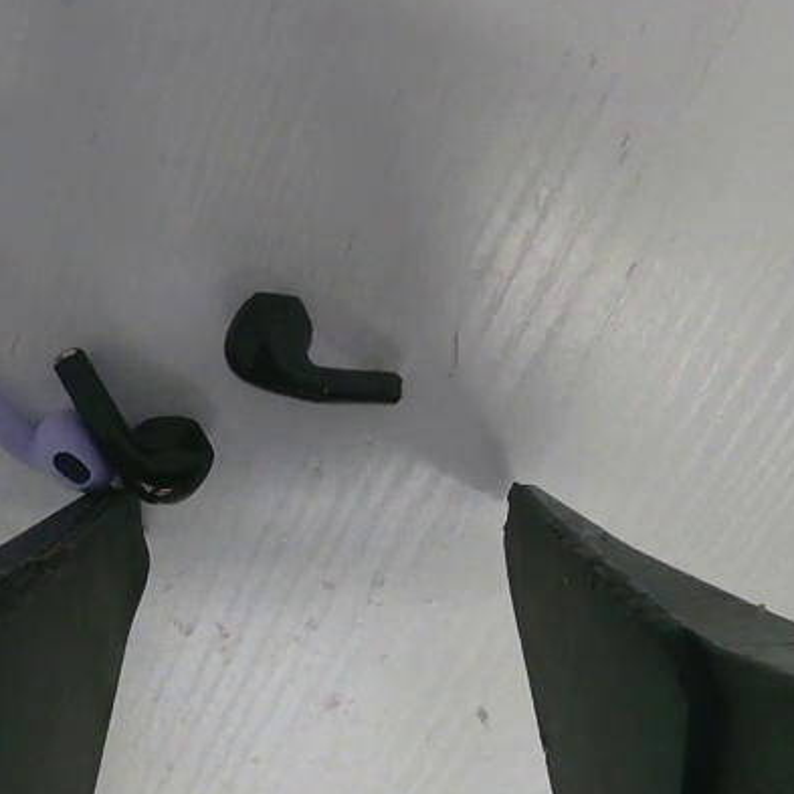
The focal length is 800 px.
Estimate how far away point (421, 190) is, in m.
0.13
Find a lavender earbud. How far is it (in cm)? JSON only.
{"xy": [57, 445], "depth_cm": 14.1}
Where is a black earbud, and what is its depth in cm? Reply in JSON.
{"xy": [267, 340], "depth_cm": 12.9}
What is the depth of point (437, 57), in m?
0.12
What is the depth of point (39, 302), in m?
0.13
